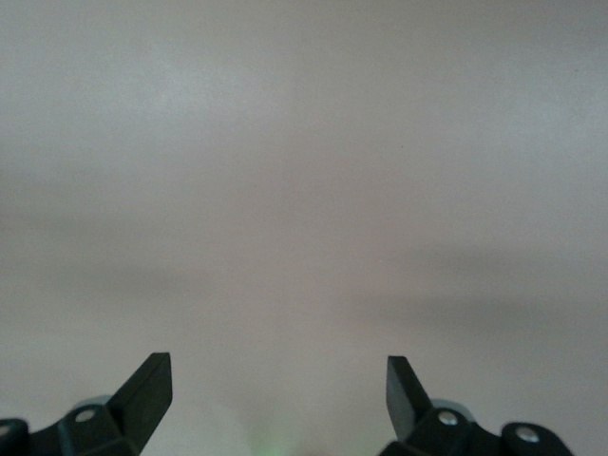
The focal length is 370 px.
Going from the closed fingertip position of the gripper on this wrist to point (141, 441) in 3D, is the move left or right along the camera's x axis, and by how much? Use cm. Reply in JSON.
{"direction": "left", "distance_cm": 4.4}

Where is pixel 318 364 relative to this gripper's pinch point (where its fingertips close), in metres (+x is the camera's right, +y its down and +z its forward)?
(0.031, 0.161, 0.436)

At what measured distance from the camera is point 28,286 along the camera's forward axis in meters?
0.613

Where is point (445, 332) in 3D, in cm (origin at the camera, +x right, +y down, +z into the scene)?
(21.6, 16.0, 57.1)

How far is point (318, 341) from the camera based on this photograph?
59.2 cm

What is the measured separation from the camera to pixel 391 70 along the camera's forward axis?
50.5 centimetres

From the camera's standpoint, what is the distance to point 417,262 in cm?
55.4

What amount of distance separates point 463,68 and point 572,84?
0.480 ft

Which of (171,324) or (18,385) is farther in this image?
(18,385)

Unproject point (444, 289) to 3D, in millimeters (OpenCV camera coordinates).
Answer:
(210, 91, 558)

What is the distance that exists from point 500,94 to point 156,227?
538mm

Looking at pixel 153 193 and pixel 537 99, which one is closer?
pixel 537 99

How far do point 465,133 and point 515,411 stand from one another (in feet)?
1.469

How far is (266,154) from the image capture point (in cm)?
54.1

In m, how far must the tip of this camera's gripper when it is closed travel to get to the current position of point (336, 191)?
0.400

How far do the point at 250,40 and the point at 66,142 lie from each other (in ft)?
1.060

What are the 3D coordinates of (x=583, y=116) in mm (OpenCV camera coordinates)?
(378, -154, 496)

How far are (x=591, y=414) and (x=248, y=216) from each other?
621 mm

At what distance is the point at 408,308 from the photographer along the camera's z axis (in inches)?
22.38

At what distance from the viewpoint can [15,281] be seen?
613mm

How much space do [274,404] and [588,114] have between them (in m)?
0.643

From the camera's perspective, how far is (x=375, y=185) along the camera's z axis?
21.14 inches

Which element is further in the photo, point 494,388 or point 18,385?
point 18,385

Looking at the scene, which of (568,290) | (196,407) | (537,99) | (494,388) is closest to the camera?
(537,99)

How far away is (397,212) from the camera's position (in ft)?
1.777

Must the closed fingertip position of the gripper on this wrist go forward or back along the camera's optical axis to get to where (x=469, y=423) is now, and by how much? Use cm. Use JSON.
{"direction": "back", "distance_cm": 6.1}

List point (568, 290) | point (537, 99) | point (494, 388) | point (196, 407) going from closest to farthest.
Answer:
point (537, 99) < point (568, 290) < point (494, 388) < point (196, 407)
